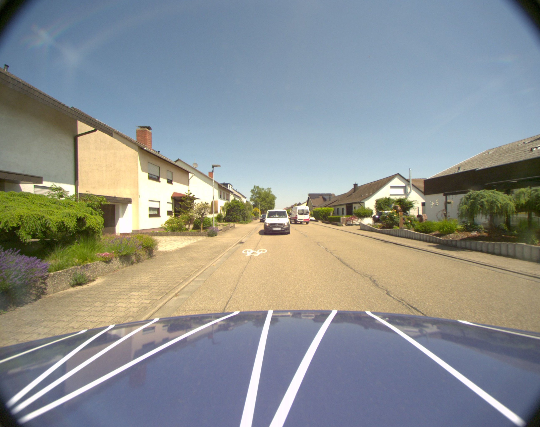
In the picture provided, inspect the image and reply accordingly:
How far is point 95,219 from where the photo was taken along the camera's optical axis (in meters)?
5.99

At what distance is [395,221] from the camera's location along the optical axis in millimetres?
13876

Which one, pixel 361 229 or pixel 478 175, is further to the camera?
pixel 361 229

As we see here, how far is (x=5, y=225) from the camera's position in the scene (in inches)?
142

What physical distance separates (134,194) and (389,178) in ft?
102

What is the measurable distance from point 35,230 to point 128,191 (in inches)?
405

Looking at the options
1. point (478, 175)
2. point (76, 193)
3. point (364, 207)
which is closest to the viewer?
point (76, 193)

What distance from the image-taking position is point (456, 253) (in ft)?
24.8

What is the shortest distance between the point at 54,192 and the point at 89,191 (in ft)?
18.5

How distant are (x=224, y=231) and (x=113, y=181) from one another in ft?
27.0

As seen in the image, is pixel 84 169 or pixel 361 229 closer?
pixel 84 169

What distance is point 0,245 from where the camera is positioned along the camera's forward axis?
14.5ft

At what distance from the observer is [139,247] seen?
565 cm

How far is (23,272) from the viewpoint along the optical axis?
306 centimetres

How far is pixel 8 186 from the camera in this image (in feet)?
22.2

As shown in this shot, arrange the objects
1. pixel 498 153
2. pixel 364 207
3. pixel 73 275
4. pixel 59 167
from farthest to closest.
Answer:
pixel 364 207
pixel 498 153
pixel 59 167
pixel 73 275

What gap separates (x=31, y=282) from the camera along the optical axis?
10.3 ft

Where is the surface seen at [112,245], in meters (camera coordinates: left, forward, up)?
(4.50, 5.37, -0.84)

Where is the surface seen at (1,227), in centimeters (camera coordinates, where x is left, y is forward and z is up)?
(507, 357, -22)

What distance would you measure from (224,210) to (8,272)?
2831cm

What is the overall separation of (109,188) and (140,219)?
2873 millimetres

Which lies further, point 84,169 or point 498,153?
point 498,153

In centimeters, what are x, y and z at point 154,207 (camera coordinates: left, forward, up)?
(902, 1469, 63)
